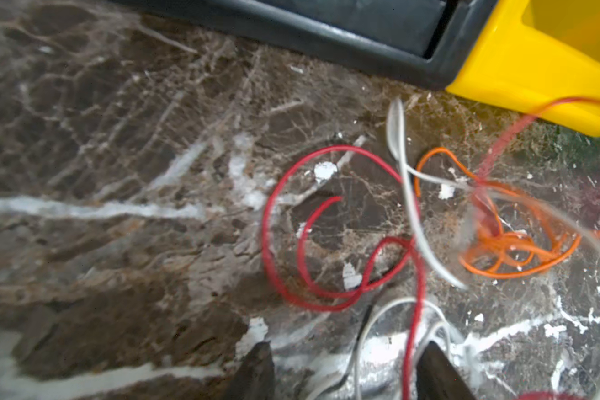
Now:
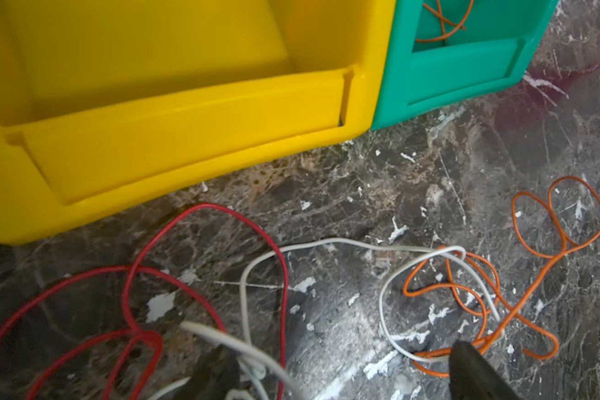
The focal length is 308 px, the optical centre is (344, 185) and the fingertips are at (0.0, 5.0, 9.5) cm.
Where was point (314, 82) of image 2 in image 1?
out of view
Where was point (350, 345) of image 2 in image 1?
[539, 300]
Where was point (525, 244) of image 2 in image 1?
out of view
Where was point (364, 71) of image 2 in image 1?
out of view
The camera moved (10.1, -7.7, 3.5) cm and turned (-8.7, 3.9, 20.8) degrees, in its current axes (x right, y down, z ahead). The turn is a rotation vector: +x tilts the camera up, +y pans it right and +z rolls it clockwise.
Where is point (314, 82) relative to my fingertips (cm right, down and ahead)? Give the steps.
Same point in image 1: out of view, so can't triangulate
Depth by eye ≈ 10.7 cm
Right of the camera ≈ -1.0 cm
Down from the camera ≈ -3.3 cm
From the fingertips = (right, down, depth) - fingertips = (-1.0, -3.3, 10.7) - (0.0, 5.0, 9.5) = (-1.0, -8.3, 1.2) cm
If I closed now, would that point be between the fingertips? no
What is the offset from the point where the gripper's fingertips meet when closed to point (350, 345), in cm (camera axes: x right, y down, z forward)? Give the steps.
Same point in image 1: (539, 300)
Lens distortion: small
Corrected for the turn = (539, 300) rotated by (8.7, -3.9, -20.8) degrees = (524, 180)
Shift in x = 524 - 350 = 174 px
Pixels from centre = 524 - 344 = 180 px
Depth = (focal length × move right - pixels from centre × move ahead) / shift = (308 × 10.1 - 180 × 3.5) / 174 = (3110.8 - 630) / 174 = 2480.8 / 174 = 14.3 cm
Right of the camera ≈ 0.3 cm
Down from the camera ≈ 6.9 cm
From the fingertips = (right, down, depth) - fingertips = (0.3, 6.9, 14.3) - (0.0, 5.0, 9.5) = (0.3, 1.9, 4.8) cm
If I closed now, would that point be between the fingertips? no
